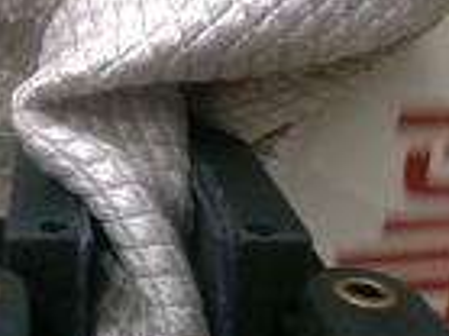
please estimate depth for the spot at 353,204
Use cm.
12.9

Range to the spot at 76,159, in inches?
3.2

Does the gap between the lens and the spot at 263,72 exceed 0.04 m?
Yep

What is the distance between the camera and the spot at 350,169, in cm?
12.6

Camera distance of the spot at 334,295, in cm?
7.5

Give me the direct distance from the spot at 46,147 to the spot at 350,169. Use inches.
2.4

